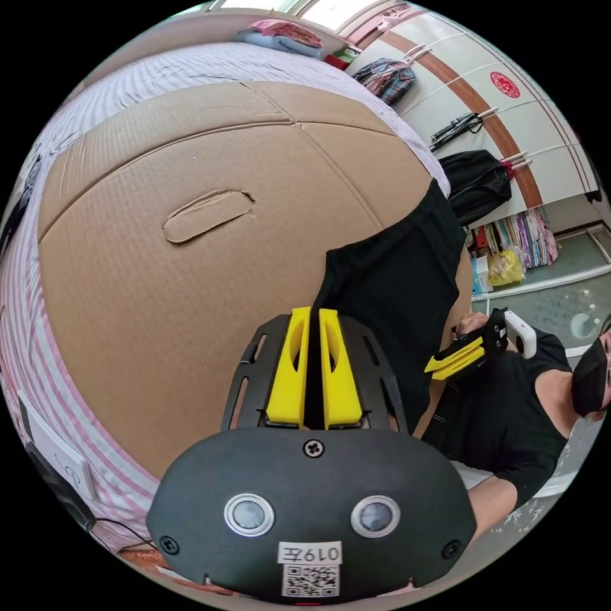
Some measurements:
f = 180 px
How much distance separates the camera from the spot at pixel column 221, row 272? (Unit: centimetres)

Approximately 24.5 centimetres.

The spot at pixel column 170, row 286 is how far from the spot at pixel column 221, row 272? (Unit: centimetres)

Around 7.9 centimetres, point to point.

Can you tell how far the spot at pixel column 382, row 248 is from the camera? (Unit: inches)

I'd estimate 15.5 inches.

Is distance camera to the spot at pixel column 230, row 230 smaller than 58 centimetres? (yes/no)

yes

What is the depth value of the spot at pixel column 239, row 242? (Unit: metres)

0.262 metres or so.

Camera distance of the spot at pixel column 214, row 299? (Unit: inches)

The camera is 9.3 inches from the spot at pixel column 214, row 299.

